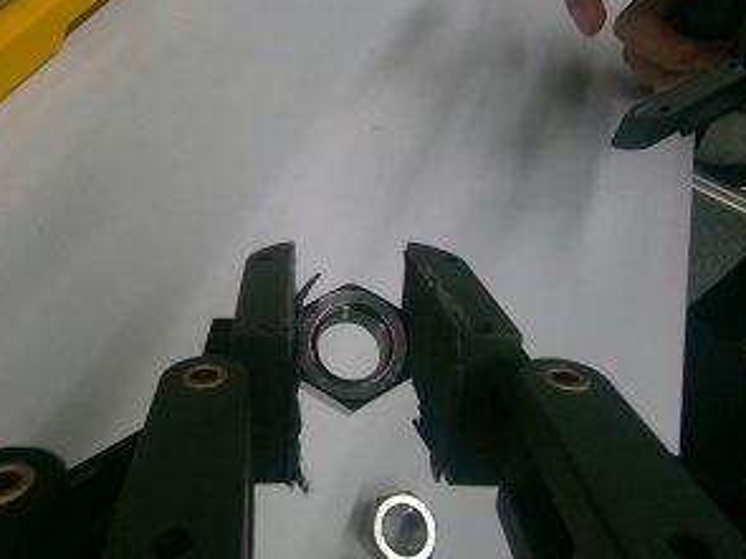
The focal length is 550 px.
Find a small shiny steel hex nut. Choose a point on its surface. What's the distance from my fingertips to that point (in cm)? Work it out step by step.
Where the fingertips would meet: at (350, 292), depth ≈ 11.4 cm
Small shiny steel hex nut: at (350, 304), depth ≈ 9.9 cm
Forward = object depth - fingertip depth = 9.9 - 11.4 = -1.5 cm
Right of the fingertips ≈ -0.1 cm
Down from the fingertips ≈ 0.1 cm
Total distance = √(forward² + right² + down²) = √((-1.5)² + (-0.1)² + 0.1²) = 1.5 cm
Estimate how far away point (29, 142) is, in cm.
22.5
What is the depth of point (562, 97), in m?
0.302
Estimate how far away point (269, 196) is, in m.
0.235
